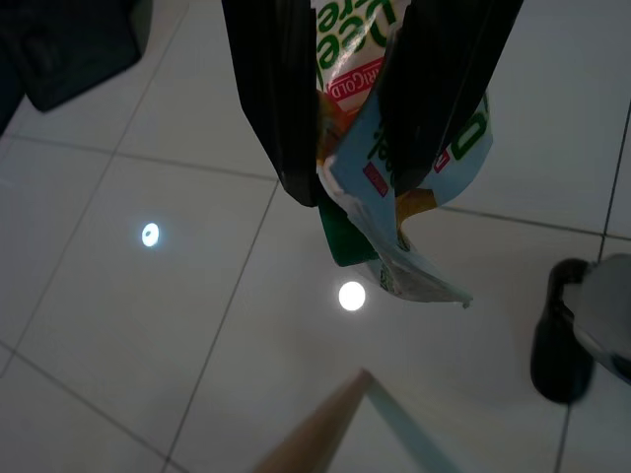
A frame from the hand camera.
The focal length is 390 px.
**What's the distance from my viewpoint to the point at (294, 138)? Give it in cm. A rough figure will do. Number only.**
7

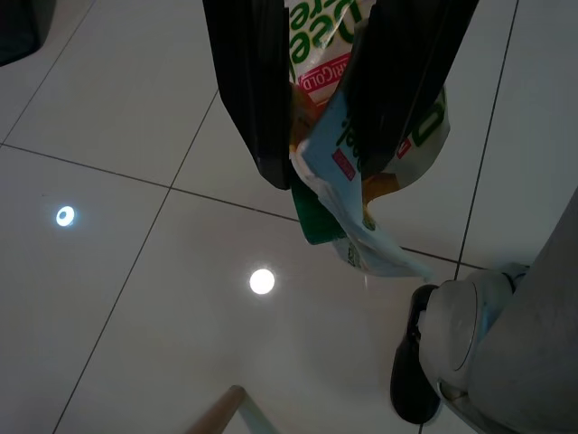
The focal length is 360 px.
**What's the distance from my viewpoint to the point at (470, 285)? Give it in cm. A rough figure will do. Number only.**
27

